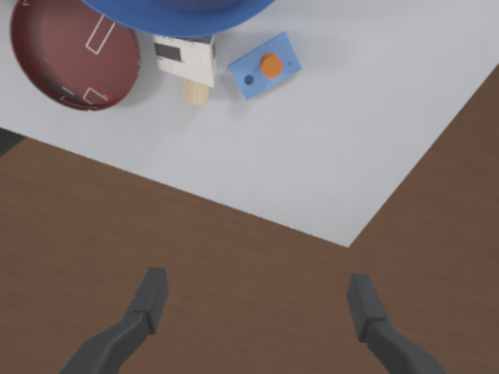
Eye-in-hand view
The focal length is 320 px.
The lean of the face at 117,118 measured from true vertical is 90°.
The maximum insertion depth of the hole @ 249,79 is 1.1 cm.
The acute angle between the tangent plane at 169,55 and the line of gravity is 36°.
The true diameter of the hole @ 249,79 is 1.3 cm.
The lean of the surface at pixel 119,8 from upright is 5°.
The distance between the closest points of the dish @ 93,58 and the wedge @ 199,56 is 1.8 cm.
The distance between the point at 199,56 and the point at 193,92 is 7.9 cm.
